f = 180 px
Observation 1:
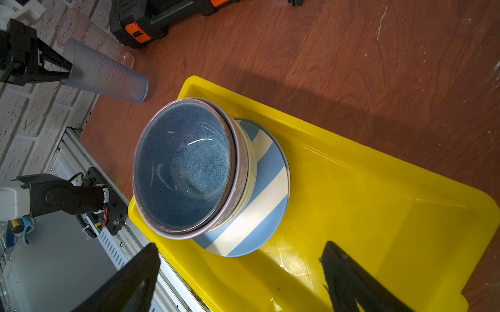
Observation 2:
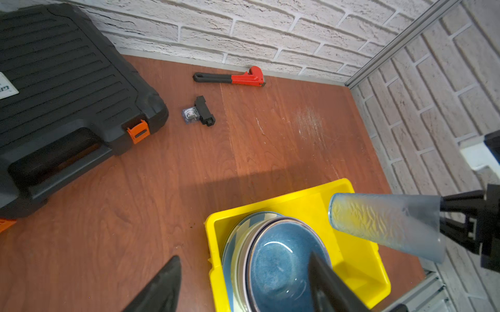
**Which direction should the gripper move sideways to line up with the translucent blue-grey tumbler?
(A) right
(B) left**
A

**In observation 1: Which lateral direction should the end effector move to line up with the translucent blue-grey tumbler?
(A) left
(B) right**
A

